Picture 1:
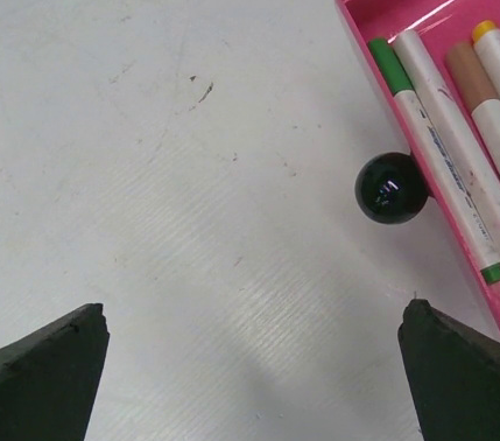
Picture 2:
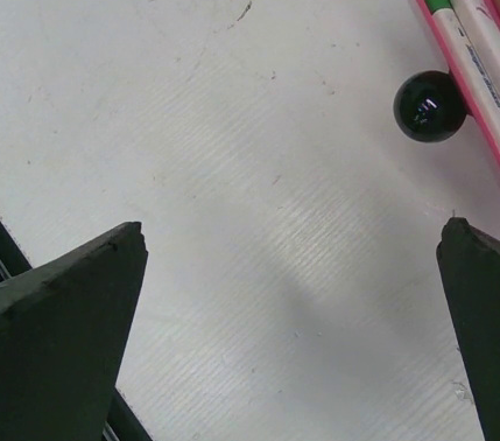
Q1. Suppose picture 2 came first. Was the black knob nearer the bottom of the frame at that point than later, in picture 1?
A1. no

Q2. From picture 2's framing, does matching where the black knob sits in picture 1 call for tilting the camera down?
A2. no

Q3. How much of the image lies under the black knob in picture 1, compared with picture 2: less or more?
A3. less

